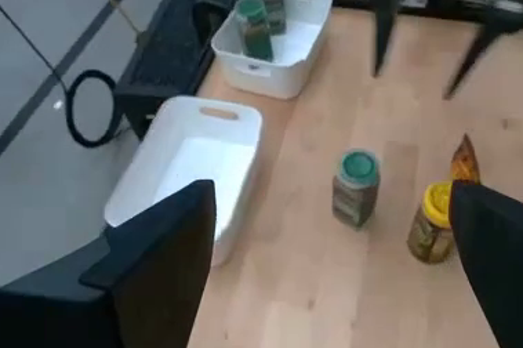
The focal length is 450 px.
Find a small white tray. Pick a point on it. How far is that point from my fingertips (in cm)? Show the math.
Where the fingertips would meet: at (332, 207), depth ≈ 11.0 cm
Small white tray: at (199, 145), depth ≈ 64.3 cm
Ahead = object depth - fingertip depth = 64.3 - 11.0 = 53.3 cm
Right of the fingertips ≈ -14.1 cm
Down from the fingertips ≈ 0.5 cm
Straight-line distance = √(ahead² + right² + down²) = √(53.3² + (-14.1)² + 0.5²) = 55.1 cm
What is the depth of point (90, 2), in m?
2.310
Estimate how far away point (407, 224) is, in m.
0.553
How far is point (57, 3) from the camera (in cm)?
232.3
